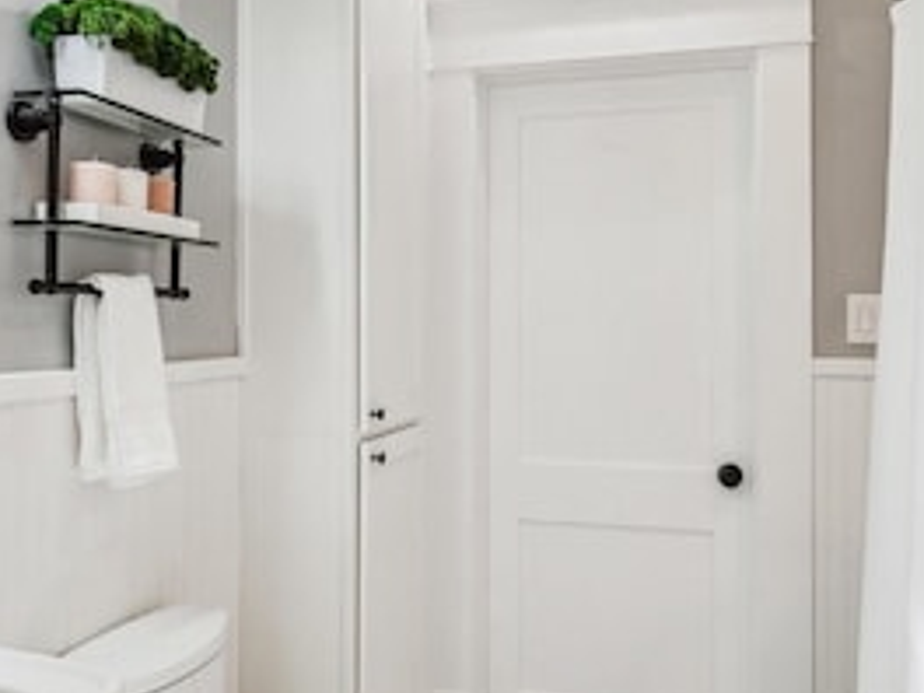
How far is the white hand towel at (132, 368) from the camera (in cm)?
155.4
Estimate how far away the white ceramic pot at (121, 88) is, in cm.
145.6
